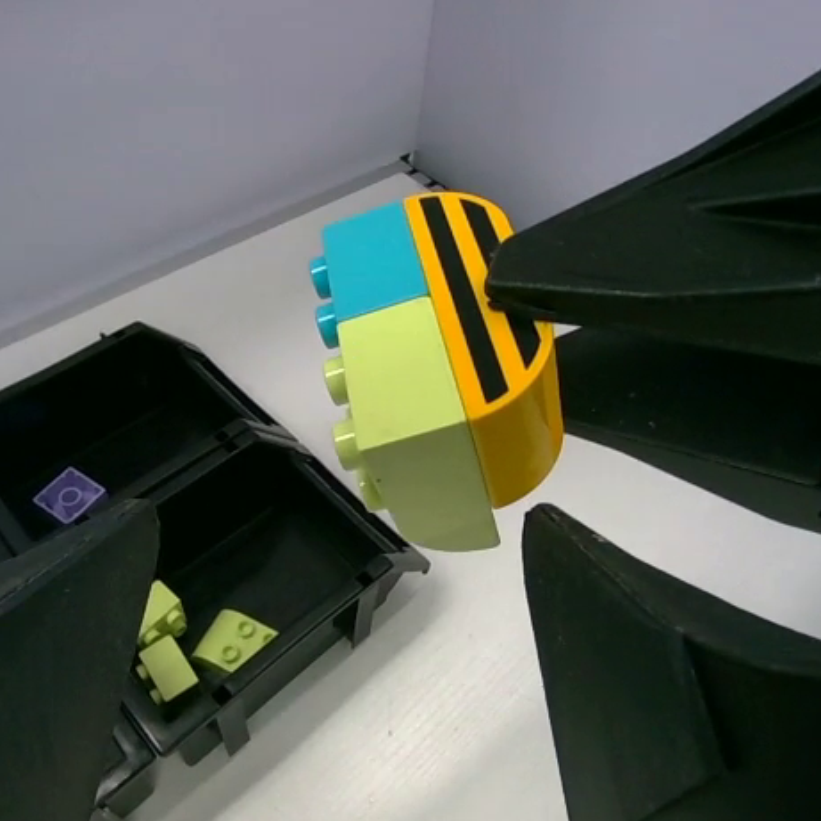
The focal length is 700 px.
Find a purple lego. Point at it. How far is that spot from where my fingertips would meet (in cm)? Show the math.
Where the fingertips would meet: pixel (334, 517), depth ≈ 14.9 cm
Purple lego: pixel (72, 494), depth ≈ 43.4 cm
Forward = object depth - fingertip depth = 43.4 - 14.9 = 28.5 cm
Right of the fingertips ≈ -17.5 cm
Down from the fingertips ≈ 1.8 cm
Straight-line distance = sqrt(forward^2 + right^2 + down^2) = sqrt(28.5^2 + (-17.5)^2 + 1.8^2) = 33.5 cm
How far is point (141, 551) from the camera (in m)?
0.14
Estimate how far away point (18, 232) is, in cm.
53.3
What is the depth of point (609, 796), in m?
0.10
